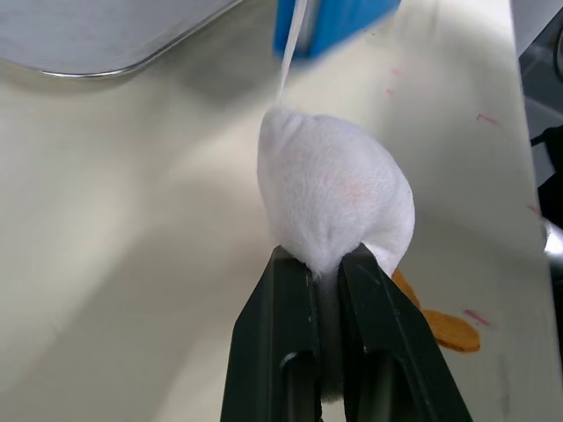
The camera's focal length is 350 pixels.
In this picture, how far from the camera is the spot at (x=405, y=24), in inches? Approximately 14.3 in.
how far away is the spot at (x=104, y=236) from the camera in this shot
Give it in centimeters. Approximately 15.1 cm.
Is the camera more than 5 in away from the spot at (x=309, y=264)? No.
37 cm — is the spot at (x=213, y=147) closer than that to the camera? Yes.
